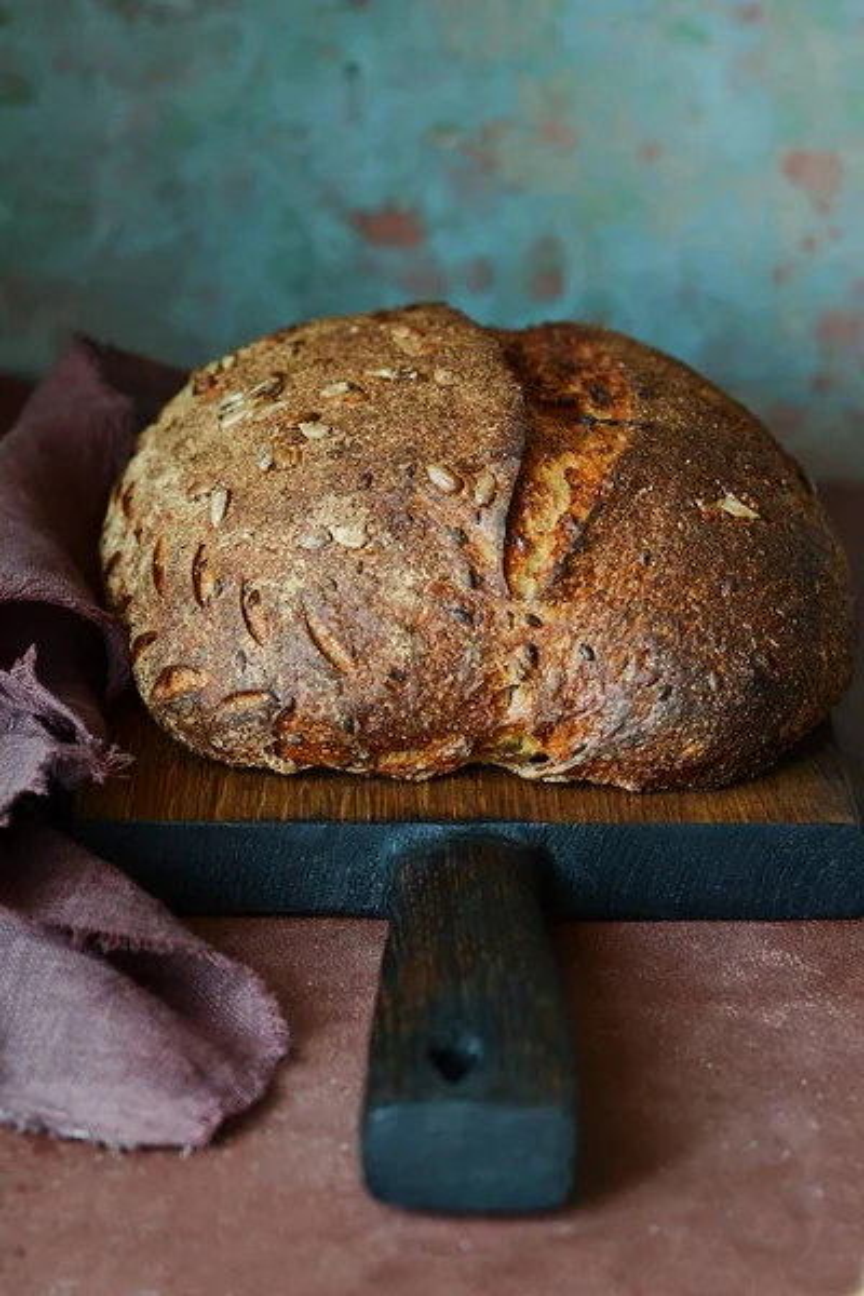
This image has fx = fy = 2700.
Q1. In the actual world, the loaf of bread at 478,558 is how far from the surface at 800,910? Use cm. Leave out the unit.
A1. 14.5

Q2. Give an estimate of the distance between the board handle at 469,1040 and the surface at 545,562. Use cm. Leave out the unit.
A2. 15.9

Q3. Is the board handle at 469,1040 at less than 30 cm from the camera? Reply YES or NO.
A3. NO.

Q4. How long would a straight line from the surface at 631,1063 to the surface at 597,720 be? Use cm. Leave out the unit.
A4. 10.4

